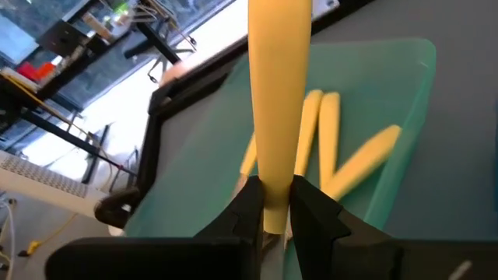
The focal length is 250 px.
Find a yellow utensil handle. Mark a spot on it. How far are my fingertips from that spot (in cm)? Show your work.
Where the fingertips would meet: at (274, 186), depth ~ 11.0 cm
Yellow utensil handle: at (372, 154), depth ~ 19.2 cm
Forward = object depth - fingertip depth = 19.2 - 11.0 = 8.2 cm
Right of the fingertips ~ 8.3 cm
Down from the fingertips ~ -1.0 cm
Distance = sqrt(forward**2 + right**2 + down**2) = sqrt(8.2**2 + 8.3**2 + (-1.0)**2) = 11.7 cm
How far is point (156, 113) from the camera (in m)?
0.42
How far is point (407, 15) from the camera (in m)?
0.28
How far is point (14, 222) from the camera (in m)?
2.62
